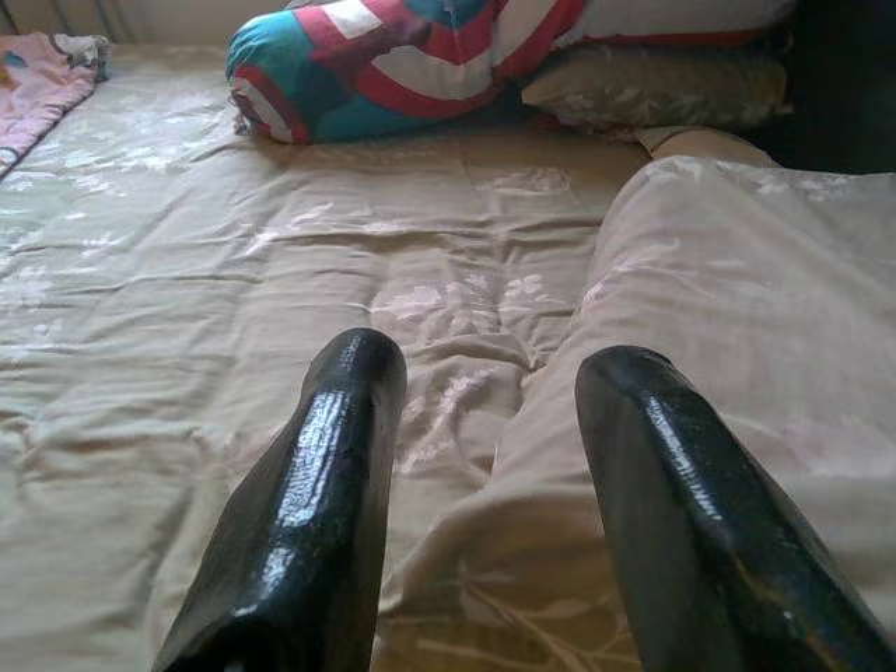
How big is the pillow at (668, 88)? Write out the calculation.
Actual size ≈ 39.1 cm
Edges: (525, 88), (784, 88)
Size in pixels = 784 - 525 = 259 px
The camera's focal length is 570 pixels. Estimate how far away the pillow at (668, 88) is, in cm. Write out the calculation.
Distance = focal length · actual size / size in pixels = 570 · 39.1 / 259 = 86.1 cm
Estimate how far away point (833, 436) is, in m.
0.313
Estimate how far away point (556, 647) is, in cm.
30.0
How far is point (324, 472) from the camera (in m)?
0.063
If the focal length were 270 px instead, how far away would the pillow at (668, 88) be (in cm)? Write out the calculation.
Distance = focal length · actual size / size in pixels = 270 · 39.1 / 259 = 40.8 cm
